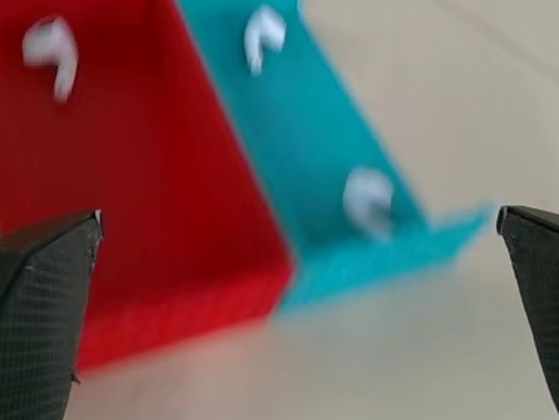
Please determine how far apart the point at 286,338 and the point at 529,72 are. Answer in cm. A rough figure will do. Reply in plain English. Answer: I'd say 23 centimetres.
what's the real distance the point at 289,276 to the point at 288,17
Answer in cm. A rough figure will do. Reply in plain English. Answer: They're about 16 centimetres apart.
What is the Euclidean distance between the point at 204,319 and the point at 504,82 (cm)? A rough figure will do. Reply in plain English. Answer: Best guess: 22 centimetres.
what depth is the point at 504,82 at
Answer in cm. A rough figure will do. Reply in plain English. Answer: 31 centimetres.
